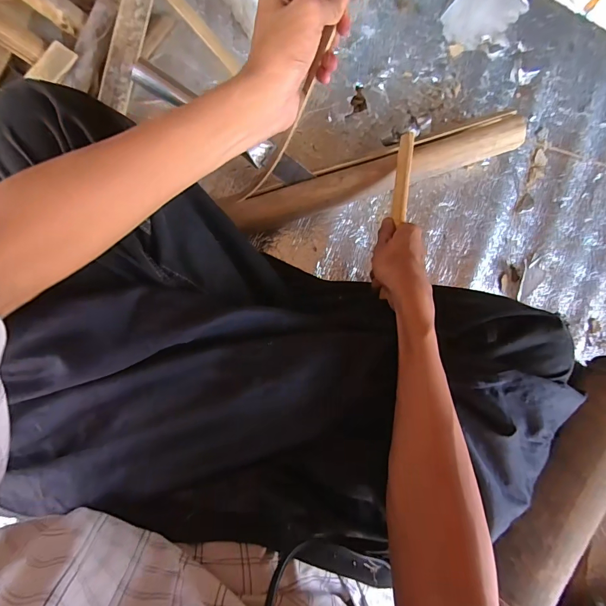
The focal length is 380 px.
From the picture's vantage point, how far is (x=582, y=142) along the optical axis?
2.122ft

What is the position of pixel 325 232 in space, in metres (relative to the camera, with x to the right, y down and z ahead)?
(0.034, -0.107, 0.573)

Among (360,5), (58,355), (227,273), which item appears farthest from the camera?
(360,5)

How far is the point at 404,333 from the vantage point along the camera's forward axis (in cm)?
40.3

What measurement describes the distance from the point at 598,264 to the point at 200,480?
705 millimetres

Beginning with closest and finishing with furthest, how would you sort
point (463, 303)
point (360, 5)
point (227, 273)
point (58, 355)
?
1. point (58, 355)
2. point (227, 273)
3. point (463, 303)
4. point (360, 5)

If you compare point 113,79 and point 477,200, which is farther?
point 477,200

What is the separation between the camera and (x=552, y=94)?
0.65 meters

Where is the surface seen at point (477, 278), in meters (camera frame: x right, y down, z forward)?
(0.281, -0.039, 0.610)

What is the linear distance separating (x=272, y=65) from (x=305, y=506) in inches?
15.22

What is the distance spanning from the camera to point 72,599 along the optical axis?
0.616ft

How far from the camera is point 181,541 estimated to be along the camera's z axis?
32.0 cm

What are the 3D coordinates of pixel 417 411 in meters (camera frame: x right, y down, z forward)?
(0.108, 0.102, 0.357)

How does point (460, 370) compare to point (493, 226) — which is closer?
point (460, 370)

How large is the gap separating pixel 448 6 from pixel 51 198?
69.9 cm

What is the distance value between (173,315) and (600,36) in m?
0.86

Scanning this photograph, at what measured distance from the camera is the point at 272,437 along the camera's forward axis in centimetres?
35.7

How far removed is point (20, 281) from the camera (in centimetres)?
27.2

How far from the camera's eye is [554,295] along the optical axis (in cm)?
63.4

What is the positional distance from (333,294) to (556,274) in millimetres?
415

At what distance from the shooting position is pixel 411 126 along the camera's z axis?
52.5 cm

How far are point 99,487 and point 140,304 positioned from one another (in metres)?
0.16

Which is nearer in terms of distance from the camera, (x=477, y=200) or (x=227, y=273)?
(x=227, y=273)
